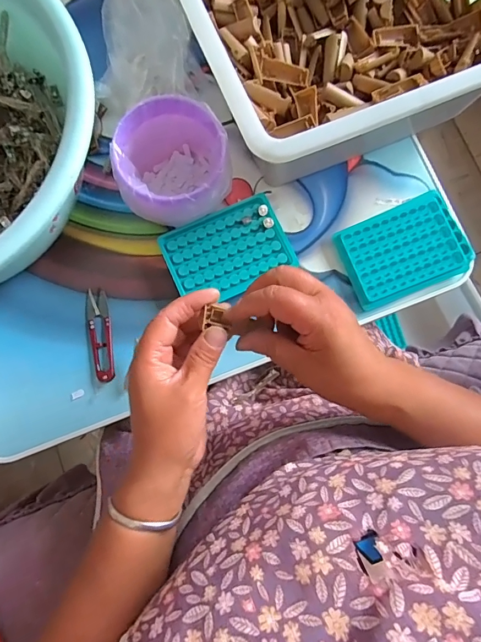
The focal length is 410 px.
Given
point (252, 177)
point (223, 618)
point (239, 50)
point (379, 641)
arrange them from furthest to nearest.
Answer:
point (252, 177)
point (239, 50)
point (223, 618)
point (379, 641)

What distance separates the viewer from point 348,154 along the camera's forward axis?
0.48 m

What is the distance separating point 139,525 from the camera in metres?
0.29

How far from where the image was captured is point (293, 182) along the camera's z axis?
48.1 cm

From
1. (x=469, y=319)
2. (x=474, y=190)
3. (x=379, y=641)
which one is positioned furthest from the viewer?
(x=474, y=190)

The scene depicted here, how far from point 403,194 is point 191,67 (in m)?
0.29

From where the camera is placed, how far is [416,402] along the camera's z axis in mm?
311

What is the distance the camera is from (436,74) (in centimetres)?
40.5

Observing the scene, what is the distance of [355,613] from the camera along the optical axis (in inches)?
7.41

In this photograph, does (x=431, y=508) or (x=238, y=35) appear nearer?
(x=431, y=508)

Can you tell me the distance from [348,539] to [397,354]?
270mm

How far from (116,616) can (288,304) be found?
9.40 inches

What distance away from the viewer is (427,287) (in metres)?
0.46

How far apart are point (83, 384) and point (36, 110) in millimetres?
303

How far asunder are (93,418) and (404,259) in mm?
382

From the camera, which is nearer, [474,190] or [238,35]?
[238,35]

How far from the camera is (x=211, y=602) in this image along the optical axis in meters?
0.21

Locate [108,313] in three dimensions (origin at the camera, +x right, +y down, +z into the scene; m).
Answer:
(-0.146, -0.009, 0.452)

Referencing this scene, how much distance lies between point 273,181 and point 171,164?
12.0 centimetres

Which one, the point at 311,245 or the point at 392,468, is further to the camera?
the point at 311,245

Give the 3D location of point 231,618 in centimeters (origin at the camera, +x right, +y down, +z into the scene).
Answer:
(-0.4, 14.7, 20.2)

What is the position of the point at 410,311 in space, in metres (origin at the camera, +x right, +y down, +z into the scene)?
(0.413, -0.022, 0.988)

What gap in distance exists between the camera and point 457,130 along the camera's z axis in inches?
41.58
